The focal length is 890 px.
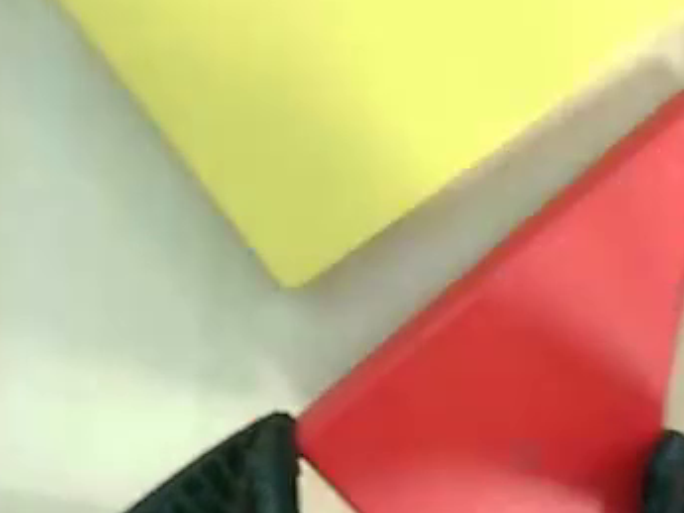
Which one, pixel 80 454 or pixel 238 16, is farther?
pixel 80 454

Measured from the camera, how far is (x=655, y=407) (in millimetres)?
112

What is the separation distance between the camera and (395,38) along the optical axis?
0.362ft

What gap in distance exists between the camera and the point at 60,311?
0.133m

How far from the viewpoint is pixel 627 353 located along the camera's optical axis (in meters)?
0.110

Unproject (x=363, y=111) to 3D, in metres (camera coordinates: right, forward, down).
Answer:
(0.003, 0.113, -0.018)

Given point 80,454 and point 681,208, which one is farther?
point 80,454

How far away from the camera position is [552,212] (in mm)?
111

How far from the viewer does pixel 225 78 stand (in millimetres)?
115

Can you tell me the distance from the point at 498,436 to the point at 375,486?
0.017 m

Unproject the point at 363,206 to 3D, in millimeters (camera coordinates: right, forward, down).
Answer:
(3, 116, -6)

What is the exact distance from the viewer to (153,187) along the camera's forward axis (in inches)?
5.00

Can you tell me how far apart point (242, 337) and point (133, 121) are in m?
0.034

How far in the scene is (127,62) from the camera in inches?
4.55

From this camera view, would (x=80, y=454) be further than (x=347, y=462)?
Yes

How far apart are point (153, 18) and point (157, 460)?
0.066 metres

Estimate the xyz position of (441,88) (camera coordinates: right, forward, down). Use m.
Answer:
(0.012, 0.111, -0.021)

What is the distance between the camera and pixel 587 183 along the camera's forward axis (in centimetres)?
11.1

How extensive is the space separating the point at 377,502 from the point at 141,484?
0.146 ft

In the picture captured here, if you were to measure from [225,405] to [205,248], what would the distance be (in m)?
0.024

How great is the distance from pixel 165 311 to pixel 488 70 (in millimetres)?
58
